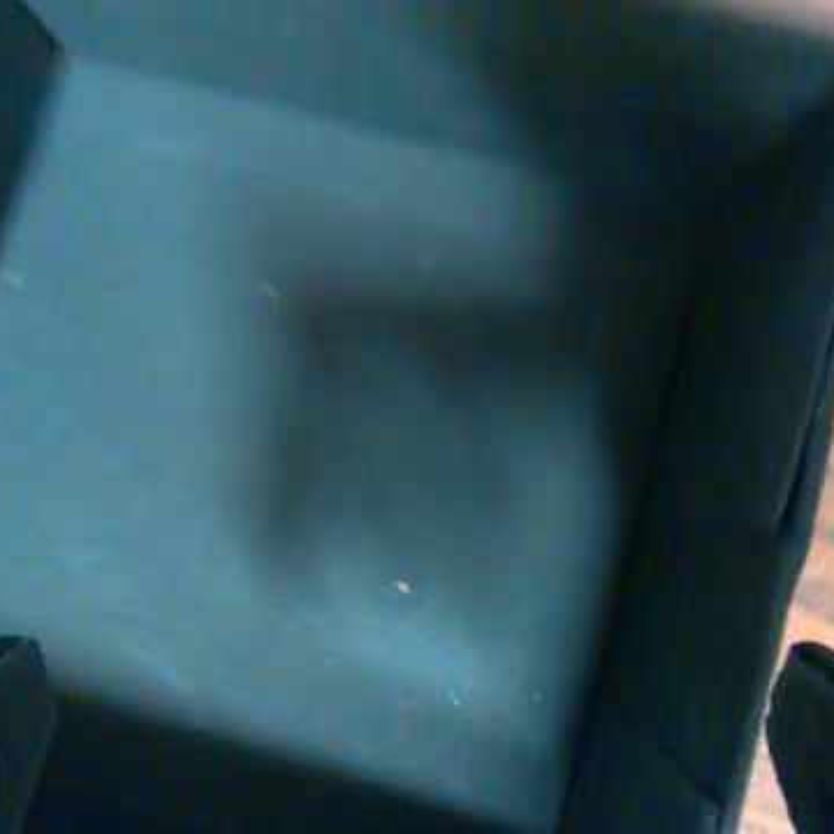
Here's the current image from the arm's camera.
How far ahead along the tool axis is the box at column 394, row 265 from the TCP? ~11.8 cm
